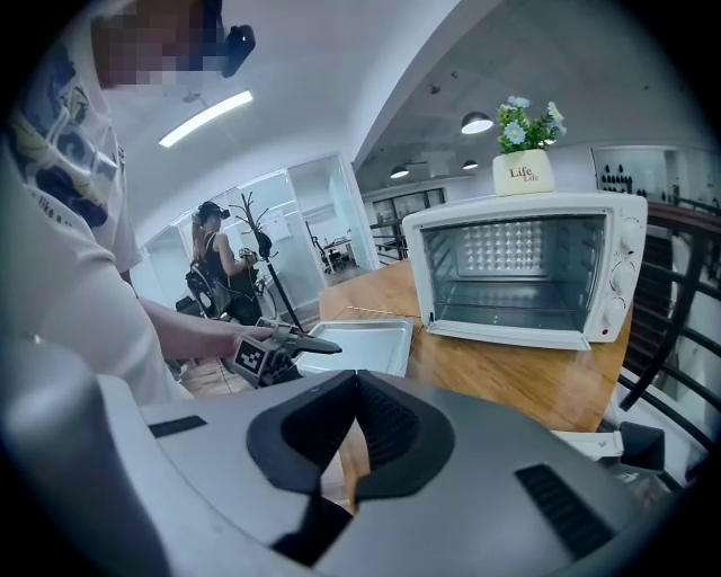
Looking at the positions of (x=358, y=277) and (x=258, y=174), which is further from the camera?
(x=258, y=174)

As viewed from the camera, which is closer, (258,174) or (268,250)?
(268,250)

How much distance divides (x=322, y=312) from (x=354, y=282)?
0.285 m

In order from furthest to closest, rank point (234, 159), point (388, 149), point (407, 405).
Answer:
point (388, 149) → point (234, 159) → point (407, 405)

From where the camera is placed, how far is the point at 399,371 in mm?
321

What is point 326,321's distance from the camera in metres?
0.591

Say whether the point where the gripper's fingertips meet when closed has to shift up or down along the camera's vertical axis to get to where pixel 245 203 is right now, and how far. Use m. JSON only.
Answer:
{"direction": "up", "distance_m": 0.945}

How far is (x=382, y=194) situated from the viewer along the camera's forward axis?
4.452 m

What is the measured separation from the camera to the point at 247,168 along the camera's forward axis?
85.59 inches

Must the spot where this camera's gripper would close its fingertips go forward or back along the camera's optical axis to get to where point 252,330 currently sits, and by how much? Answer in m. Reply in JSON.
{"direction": "forward", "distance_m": 0.174}

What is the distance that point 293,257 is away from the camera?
9.354ft

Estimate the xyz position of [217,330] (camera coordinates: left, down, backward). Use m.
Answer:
(0.250, 0.078, -0.248)

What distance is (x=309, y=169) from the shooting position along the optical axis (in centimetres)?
265.2

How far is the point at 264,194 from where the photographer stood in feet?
7.995

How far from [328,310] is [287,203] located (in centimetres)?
265.5

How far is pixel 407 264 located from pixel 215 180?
334.4 centimetres

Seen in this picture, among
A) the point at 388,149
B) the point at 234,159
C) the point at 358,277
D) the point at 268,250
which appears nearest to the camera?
the point at 358,277

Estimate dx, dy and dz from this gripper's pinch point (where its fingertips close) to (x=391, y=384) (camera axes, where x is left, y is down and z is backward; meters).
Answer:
(-0.025, 0.002, 0.021)

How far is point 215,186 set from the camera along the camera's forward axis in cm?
210.8

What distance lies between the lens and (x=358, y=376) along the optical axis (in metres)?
0.098

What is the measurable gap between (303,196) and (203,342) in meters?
3.249

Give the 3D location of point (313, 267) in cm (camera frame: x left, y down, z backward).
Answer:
(80.3, -34.6, -299.5)

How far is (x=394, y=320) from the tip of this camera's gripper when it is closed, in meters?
0.383

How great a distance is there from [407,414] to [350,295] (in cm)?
69.6

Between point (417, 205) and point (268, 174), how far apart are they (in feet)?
13.630

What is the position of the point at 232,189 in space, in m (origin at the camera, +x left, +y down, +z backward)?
(2.113, -1.633, -2.247)

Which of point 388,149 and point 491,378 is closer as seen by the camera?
point 491,378
